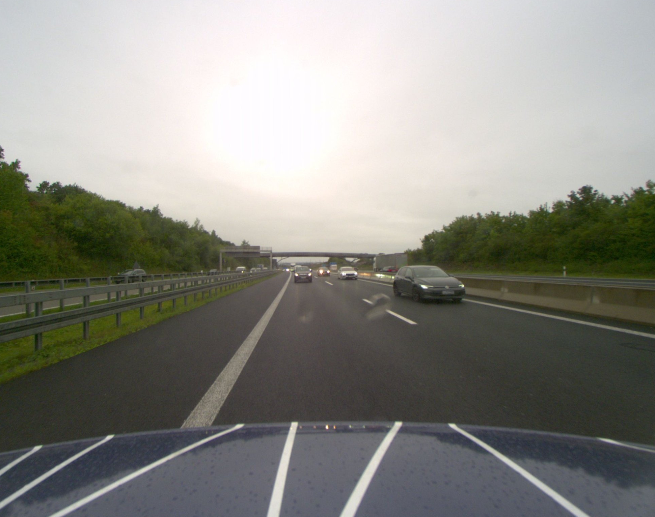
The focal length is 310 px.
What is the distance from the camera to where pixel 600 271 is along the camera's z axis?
113ft

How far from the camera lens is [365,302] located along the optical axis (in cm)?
1365

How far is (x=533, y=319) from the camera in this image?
933 cm

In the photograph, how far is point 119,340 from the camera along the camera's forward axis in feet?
22.6

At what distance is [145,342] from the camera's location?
6.68m

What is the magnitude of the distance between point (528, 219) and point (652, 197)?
15261 mm

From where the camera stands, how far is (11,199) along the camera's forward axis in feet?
105

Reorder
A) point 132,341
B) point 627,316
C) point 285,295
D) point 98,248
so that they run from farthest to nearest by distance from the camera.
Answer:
point 98,248, point 285,295, point 627,316, point 132,341

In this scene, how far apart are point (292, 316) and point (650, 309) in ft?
28.7

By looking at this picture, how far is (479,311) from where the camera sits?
10792 millimetres

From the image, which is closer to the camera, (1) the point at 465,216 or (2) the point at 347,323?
(2) the point at 347,323

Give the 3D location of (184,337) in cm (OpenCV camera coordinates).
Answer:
(-359, 197, 723)

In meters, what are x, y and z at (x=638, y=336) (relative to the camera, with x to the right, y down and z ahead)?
(6.61, 1.69, 7.34)

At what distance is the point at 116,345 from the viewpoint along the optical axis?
6563 mm

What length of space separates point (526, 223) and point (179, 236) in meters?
67.6

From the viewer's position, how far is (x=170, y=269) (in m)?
59.9

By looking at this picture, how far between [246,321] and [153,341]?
3102 millimetres

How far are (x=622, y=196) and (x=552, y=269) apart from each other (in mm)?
15848

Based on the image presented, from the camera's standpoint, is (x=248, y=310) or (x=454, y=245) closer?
(x=248, y=310)

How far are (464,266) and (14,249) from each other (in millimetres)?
64466

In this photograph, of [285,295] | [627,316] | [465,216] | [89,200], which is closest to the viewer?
[627,316]

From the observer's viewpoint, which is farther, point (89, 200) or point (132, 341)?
point (89, 200)

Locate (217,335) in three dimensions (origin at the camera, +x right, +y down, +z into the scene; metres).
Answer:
(-2.79, 1.93, 7.39)
